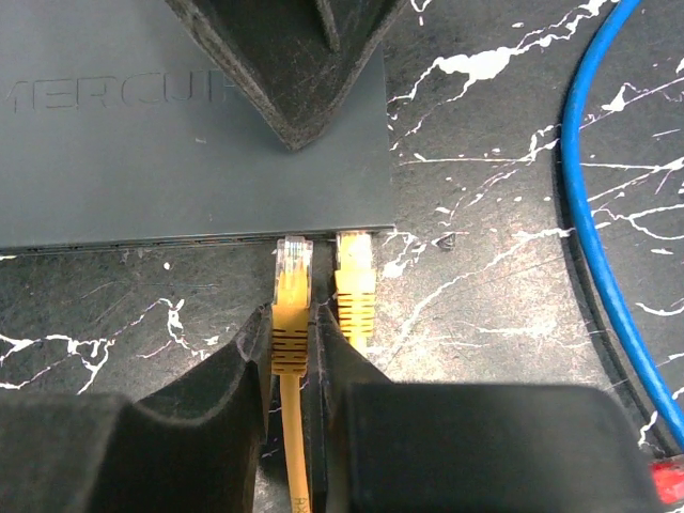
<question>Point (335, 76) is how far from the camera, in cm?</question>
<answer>Somewhere near 12.0 centimetres.</answer>
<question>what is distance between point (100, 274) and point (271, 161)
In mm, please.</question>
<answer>Somewhere around 78 millimetres.</answer>
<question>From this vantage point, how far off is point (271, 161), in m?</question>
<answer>Close to 0.145 metres.</answer>
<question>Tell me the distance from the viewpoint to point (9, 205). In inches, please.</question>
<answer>Approximately 5.6 inches.</answer>
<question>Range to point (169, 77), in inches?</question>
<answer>Around 5.8 inches.</answer>
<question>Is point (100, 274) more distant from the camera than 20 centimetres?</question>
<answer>nope</answer>
